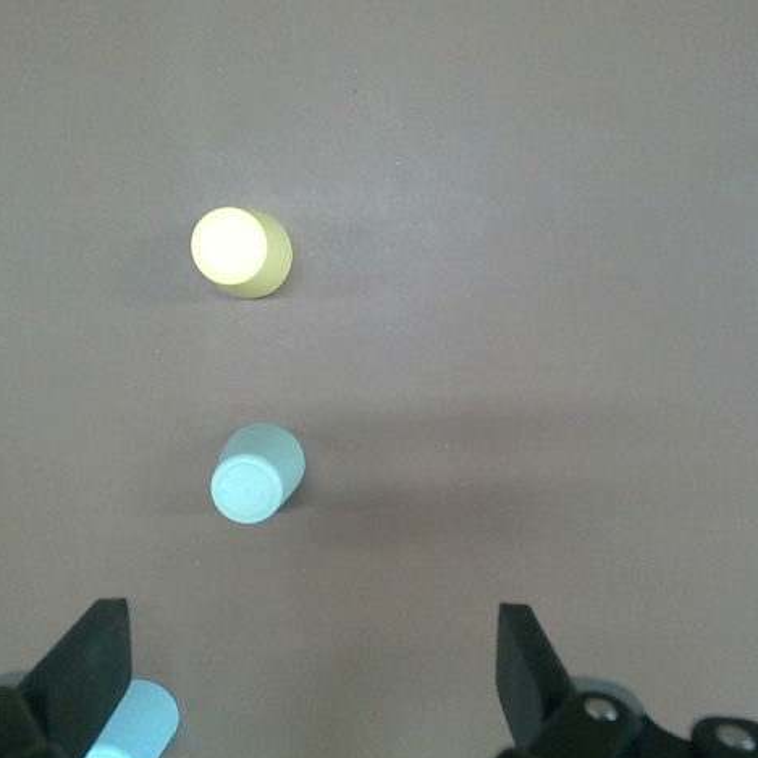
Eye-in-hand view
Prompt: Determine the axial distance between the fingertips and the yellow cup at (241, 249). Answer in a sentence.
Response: Moving straight along its axis, the tool tip reaches the level of the yellow cup at (241, 249) after 309 millimeters.

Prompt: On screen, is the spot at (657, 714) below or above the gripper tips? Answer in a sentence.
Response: In the image, the spot at (657, 714) is below the gripper tips.

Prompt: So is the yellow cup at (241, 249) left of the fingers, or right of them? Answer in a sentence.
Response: For alignment with the yellow cup at (241, 249), the direction of travel is left.

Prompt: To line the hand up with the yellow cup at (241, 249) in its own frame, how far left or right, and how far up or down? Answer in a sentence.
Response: To center the yellow cup at (241, 249) on the tool axis, the gripper moves 73 millimeters left and 127 millimeters up.

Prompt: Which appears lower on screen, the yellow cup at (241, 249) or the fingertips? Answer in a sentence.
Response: In the picture, the fingertips appear lower than the yellow cup at (241, 249).

